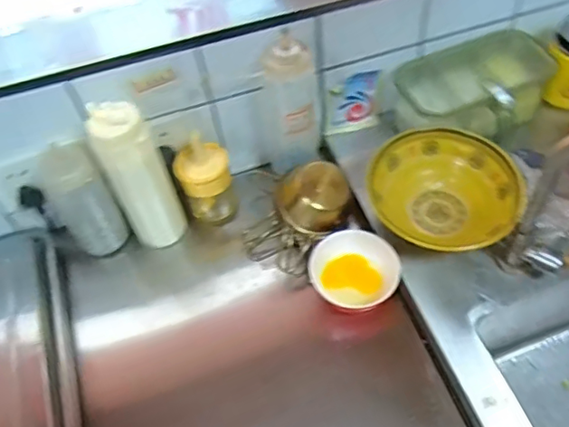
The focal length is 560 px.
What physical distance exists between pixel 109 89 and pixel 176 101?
84 millimetres

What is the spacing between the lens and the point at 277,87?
68.8 cm

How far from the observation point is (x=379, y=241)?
68.4cm

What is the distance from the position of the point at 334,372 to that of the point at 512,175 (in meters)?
0.327

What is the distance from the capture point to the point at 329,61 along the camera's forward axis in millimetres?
735

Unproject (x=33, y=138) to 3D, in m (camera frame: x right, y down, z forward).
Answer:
(-0.300, -0.089, 0.685)

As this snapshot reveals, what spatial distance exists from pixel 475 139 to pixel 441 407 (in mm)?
335

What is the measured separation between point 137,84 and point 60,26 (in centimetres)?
12.9

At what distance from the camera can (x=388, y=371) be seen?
0.652 metres

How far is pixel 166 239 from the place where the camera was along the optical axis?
2.544 ft

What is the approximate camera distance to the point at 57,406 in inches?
24.86

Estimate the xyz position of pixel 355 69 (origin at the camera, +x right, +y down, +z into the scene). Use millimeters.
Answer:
(97, -199, 761)

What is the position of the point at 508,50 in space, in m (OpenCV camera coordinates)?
(0.329, -0.239, 0.796)

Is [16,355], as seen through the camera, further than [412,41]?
No

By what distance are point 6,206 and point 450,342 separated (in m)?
0.576

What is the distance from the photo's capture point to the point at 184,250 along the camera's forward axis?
31.65 inches

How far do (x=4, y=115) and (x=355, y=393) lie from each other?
511 millimetres

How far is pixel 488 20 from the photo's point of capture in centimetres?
75.0

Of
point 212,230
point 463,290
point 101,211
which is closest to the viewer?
point 463,290

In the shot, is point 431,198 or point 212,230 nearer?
point 431,198

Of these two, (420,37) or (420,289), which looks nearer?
(420,289)

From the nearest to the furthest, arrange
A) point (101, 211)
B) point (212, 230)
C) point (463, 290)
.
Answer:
1. point (463, 290)
2. point (101, 211)
3. point (212, 230)

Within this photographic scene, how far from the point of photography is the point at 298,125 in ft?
2.351
